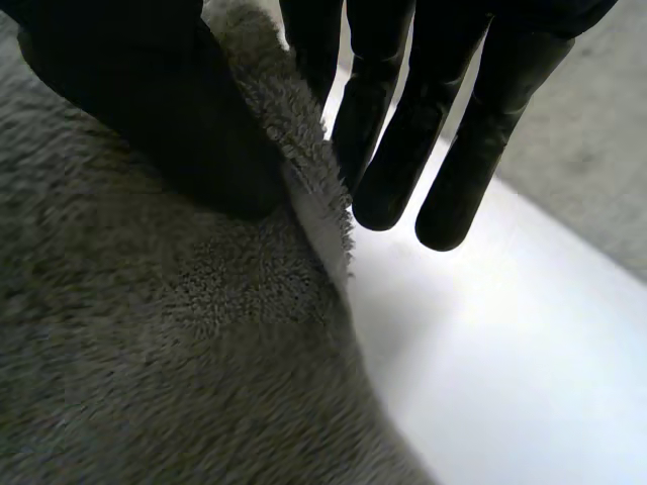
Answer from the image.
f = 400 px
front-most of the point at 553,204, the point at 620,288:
The point at 620,288
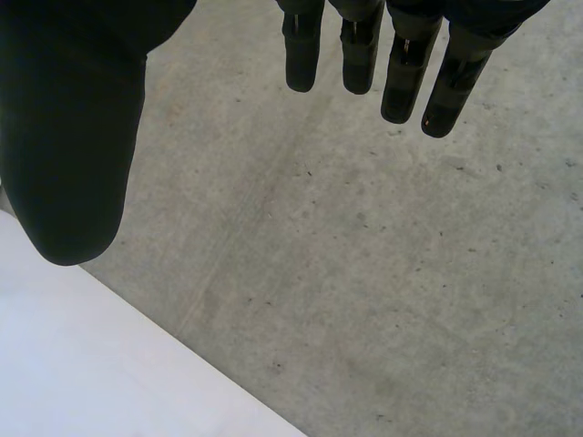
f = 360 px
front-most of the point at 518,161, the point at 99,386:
The point at 99,386
